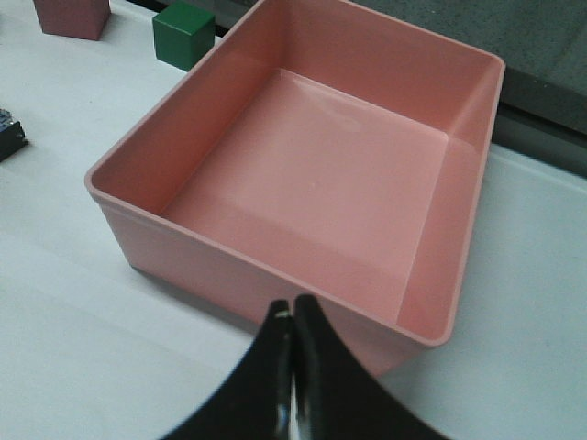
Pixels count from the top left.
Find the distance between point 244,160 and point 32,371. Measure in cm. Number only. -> 24.2
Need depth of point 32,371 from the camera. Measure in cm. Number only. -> 30.1
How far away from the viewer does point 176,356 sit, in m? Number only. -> 0.322
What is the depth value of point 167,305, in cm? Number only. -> 34.3
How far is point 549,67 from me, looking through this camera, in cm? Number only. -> 45.9
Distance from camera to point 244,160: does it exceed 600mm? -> no
